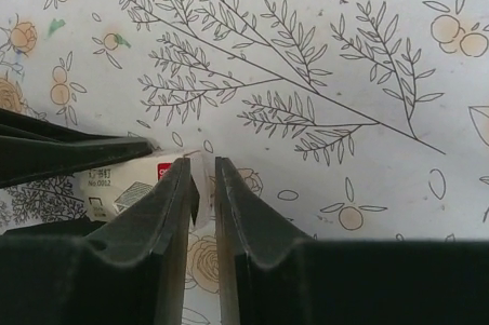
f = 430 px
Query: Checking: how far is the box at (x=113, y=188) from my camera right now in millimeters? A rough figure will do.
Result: 182
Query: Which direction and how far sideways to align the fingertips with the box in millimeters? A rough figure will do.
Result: left by 38
